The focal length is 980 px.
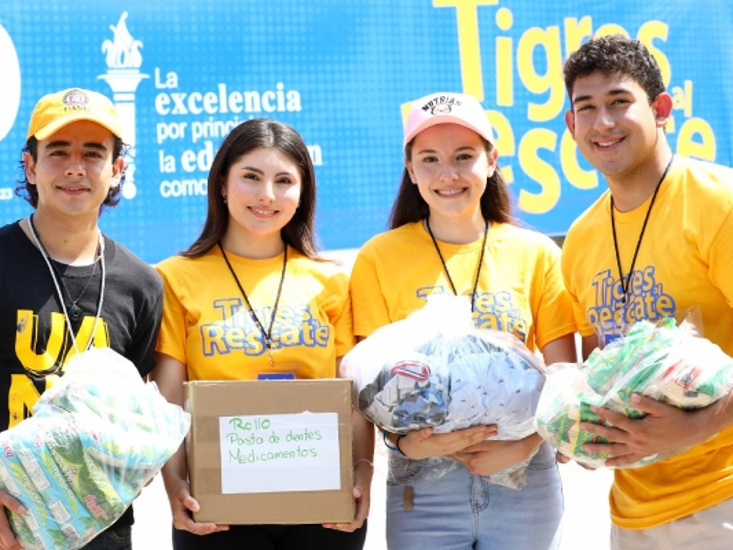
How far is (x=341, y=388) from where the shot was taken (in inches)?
101

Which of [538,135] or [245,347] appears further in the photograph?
[538,135]

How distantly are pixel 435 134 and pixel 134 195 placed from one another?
3.98 metres

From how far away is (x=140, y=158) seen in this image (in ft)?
21.4

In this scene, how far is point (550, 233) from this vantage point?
8064mm

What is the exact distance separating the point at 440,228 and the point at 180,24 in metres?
4.14

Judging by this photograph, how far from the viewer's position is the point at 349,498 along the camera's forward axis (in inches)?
101

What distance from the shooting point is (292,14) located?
273 inches

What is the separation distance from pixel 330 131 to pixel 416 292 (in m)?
4.32

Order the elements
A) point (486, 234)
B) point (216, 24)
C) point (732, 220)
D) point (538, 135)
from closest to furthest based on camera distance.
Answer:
1. point (732, 220)
2. point (486, 234)
3. point (216, 24)
4. point (538, 135)

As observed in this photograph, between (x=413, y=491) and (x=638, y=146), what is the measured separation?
1147 millimetres

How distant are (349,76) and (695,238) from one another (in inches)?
192

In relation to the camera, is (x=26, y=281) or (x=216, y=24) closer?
(x=26, y=281)

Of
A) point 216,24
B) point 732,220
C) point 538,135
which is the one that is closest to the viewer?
point 732,220

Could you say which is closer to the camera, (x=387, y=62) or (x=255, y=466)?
(x=255, y=466)

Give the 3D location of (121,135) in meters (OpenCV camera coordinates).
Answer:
(-0.70, -0.40, 2.82)

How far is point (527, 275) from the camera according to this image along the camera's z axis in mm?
2954

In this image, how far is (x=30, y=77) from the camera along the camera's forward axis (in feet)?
20.3

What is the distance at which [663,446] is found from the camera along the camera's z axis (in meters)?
2.34

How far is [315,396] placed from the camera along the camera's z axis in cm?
256

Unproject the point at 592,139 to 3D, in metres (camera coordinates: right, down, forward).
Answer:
(0.62, -0.38, 2.73)

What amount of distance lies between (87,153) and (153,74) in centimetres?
393

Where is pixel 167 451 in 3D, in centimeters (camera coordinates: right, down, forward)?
(-47, 42, 233)
